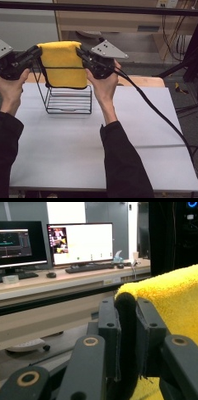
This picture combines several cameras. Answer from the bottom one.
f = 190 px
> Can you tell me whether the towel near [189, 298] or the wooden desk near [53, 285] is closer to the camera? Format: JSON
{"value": "towel"}
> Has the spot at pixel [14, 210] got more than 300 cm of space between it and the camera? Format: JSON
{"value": false}
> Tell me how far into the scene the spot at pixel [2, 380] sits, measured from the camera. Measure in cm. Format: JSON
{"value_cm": 144}
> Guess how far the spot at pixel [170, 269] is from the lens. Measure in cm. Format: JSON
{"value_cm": 142}
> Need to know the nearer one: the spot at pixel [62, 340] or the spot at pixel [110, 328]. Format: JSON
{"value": "spot at pixel [110, 328]"}
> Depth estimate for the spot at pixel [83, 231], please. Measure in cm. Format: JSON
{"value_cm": 168}
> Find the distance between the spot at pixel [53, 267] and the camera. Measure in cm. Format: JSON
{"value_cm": 169}
